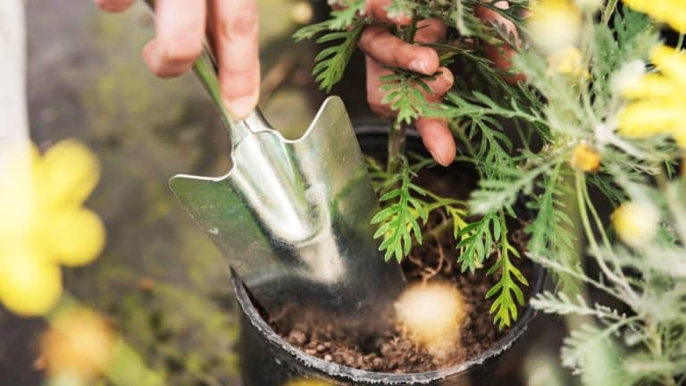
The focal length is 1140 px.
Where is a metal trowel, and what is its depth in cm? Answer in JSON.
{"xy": [293, 213], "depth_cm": 59.8}
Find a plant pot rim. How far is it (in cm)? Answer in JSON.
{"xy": [381, 376], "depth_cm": 57.8}
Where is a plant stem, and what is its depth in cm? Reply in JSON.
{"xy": [398, 124], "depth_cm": 60.9}
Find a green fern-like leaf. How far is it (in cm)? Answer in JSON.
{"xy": [400, 216], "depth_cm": 57.5}
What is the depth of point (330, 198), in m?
0.602
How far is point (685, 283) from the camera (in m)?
0.485
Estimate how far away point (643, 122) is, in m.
0.484
